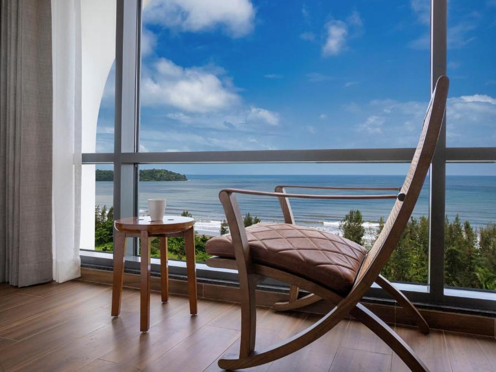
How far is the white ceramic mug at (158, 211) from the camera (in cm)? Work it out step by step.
Endpoints: (156, 198), (156, 221)
Real size: about 11.7 cm
Size in the image = 221 - 198 = 23 px
Focal length: about 330 px
Distance = focal length * real size / size in the image = 330 * 11.7 / 23 = 167.9 cm
